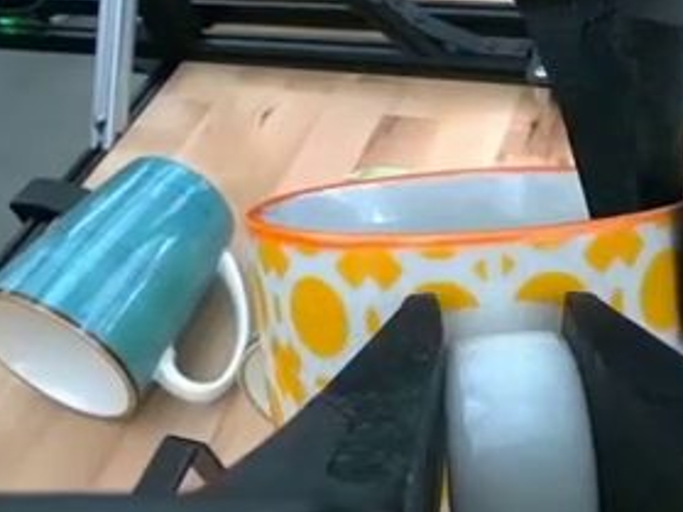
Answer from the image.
Query: Exceeds 0.1 m in width: the teal mug?
Result: Yep.
Query: What's the 3D distance the handle at (x=187, y=390) to the teal mug at (x=79, y=314)? Use a full sentence.
Result: The real-world distance between the handle at (x=187, y=390) and the teal mug at (x=79, y=314) is approximately 0.072 m.
Query: Estimate how far from the lens the teal mug is. Use a full sentence.
Result: Seen from the camera, the teal mug lies at a depth of 0.369 m.
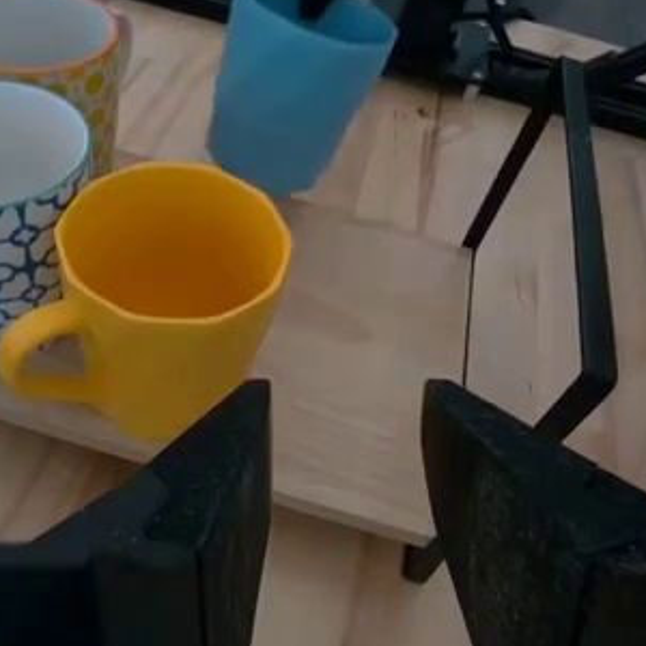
Query: Exceeds 0.03 m in width: the yellow mug at (x=173, y=235)?
Result: Yep.
Query: What's the 3D distance the yellow mug at (x=173, y=235) to the yellow-patterned mug at (x=29, y=33)? Use a full sentence.
Result: The real-world distance between the yellow mug at (x=173, y=235) and the yellow-patterned mug at (x=29, y=33) is approximately 0.129 m.
Query: Estimate how far from the lens the yellow-patterned mug at (x=29, y=33) is. Use a full sentence.
Result: Seen from the camera, the yellow-patterned mug at (x=29, y=33) lies at a depth of 0.333 m.
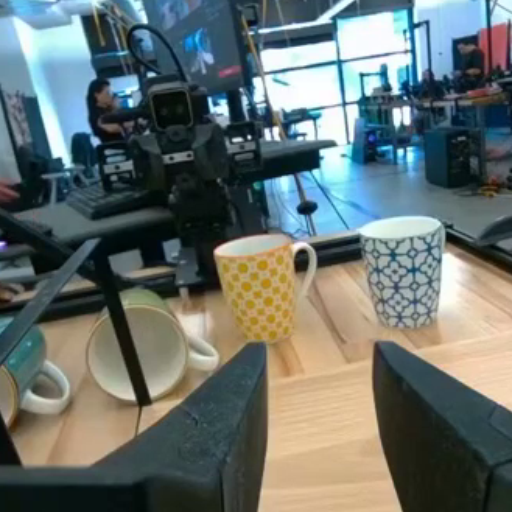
Query: Exceeds 0.06 m in width: the blue-patterned white mug at (x=403, y=238)?
Result: Yep.
Query: What's the 3D distance the white handle at (x=304, y=291) to the blue-patterned white mug at (x=403, y=238)? Use a full sentence.
Result: The real-world distance between the white handle at (x=304, y=291) and the blue-patterned white mug at (x=403, y=238) is approximately 0.167 m.
Query: Estimate how far from the lens the white handle at (x=304, y=291) is. Use a full sentence.
Result: Seen from the camera, the white handle at (x=304, y=291) lies at a depth of 0.629 m.
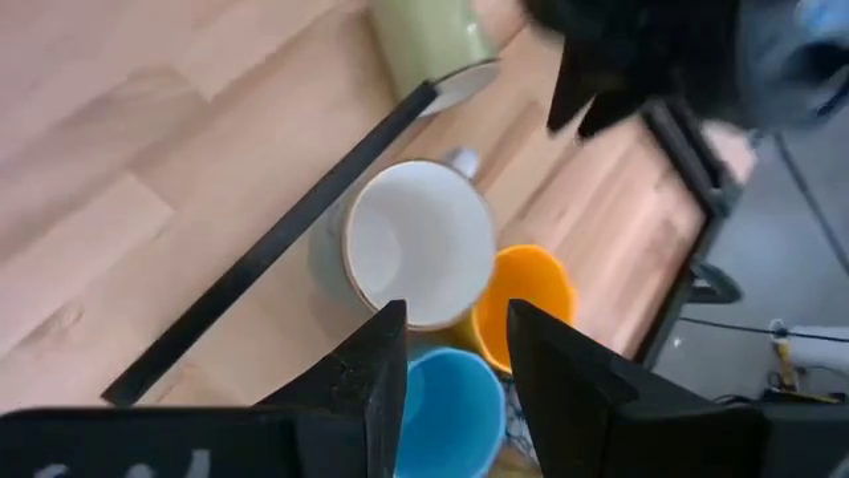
Query: Exceeds 0.04 m in width: the white mug at (x=422, y=203)?
Result: Yep.
Query: What's the 3D distance the orange mug at (x=528, y=278) to the blue mug at (x=453, y=426)? Use a full sentence.
Result: The real-world distance between the orange mug at (x=528, y=278) and the blue mug at (x=453, y=426) is approximately 0.120 m.
Query: Estimate how far from the lens the orange mug at (x=528, y=278) is. Use a full sentence.
Result: Seen from the camera, the orange mug at (x=528, y=278) lies at a depth of 0.326 m.
